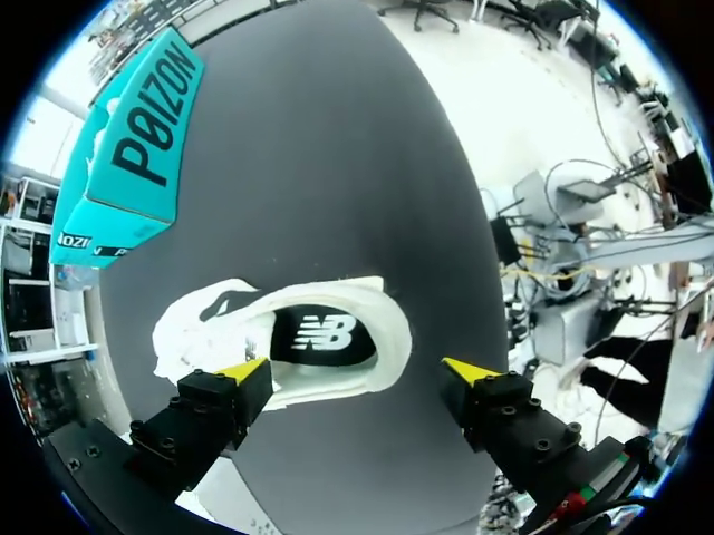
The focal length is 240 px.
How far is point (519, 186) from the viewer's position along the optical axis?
0.776 metres

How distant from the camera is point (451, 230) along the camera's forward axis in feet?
0.752

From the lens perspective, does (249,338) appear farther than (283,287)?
No

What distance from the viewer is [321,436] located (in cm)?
22.7

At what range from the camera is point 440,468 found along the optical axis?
214mm

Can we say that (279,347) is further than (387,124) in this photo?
No

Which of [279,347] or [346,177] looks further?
[346,177]

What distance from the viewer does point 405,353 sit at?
128 millimetres

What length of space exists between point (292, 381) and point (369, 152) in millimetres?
240

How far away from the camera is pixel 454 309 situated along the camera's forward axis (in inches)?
8.87

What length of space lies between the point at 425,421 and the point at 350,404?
0.289ft

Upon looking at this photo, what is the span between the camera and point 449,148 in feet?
0.765

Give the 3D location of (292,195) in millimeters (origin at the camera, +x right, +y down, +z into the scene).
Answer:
(-72, -87, 241)

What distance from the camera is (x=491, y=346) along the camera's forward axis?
0.723 ft

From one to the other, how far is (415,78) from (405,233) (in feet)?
0.784

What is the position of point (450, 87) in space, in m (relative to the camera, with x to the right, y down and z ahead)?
(0.547, -1.118, 0.995)

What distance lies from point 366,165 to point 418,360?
0.704ft
